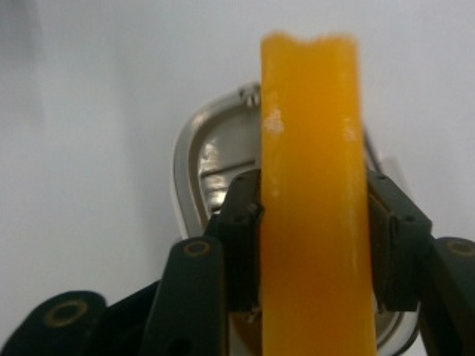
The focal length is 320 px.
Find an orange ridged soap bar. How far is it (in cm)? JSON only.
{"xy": [315, 269], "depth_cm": 8.1}
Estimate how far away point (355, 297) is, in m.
0.080
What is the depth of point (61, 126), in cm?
19.7
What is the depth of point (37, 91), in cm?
20.2
